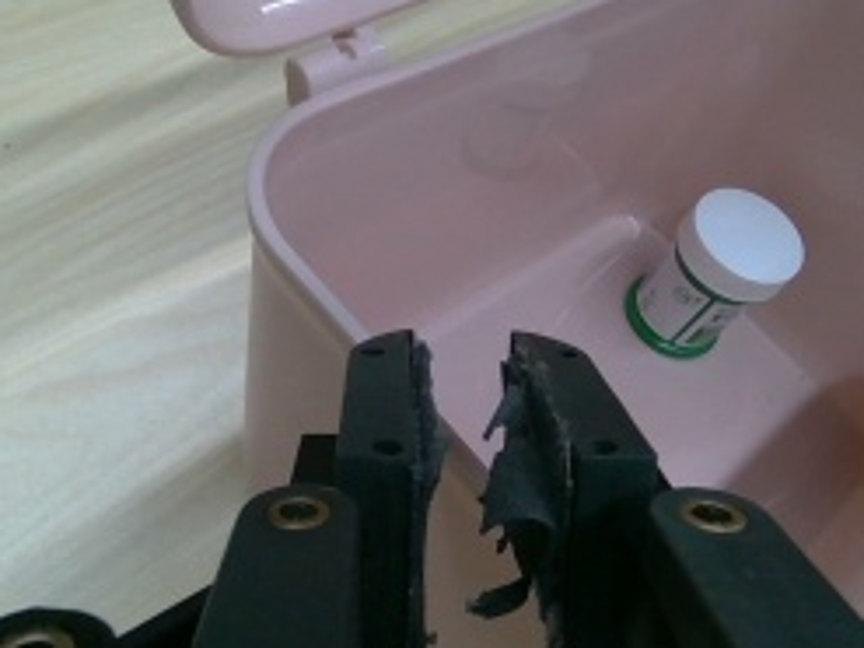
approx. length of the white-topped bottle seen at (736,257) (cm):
6.5
